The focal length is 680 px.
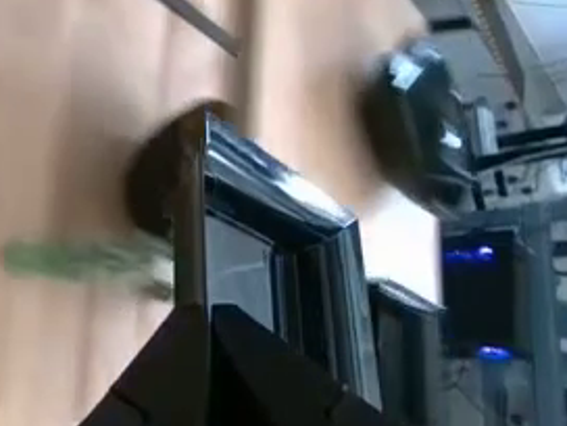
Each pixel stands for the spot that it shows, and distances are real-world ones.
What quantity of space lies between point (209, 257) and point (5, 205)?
9.30 inches

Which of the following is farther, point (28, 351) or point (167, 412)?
point (28, 351)

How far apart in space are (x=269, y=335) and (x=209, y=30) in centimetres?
43.8

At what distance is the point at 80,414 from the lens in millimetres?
348

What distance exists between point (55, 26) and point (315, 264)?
28.6cm

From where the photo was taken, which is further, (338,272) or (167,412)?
(338,272)

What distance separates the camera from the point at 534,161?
3983 millimetres

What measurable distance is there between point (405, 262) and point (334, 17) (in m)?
0.129

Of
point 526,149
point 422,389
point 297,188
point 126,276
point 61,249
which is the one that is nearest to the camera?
point 297,188

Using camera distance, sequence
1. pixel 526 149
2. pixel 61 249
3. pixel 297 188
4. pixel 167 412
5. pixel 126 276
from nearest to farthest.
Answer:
pixel 167 412, pixel 297 188, pixel 61 249, pixel 126 276, pixel 526 149

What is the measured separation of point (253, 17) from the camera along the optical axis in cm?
27.0

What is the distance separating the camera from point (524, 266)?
110.63 inches

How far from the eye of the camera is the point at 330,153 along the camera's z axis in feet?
1.008

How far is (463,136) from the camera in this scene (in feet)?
1.215

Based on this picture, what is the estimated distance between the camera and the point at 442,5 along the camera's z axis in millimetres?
4155

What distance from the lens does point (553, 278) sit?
2830 mm

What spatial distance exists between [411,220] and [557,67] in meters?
5.205

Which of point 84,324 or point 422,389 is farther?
point 84,324

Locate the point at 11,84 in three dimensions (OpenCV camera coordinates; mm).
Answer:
(-142, -67, 333)

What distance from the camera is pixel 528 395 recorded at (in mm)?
2829

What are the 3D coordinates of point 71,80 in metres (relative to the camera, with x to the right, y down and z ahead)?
(-0.121, -0.076, 0.372)

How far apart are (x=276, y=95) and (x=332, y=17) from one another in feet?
0.249

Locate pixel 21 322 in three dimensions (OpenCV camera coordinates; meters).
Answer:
(-0.131, 0.055, 0.321)
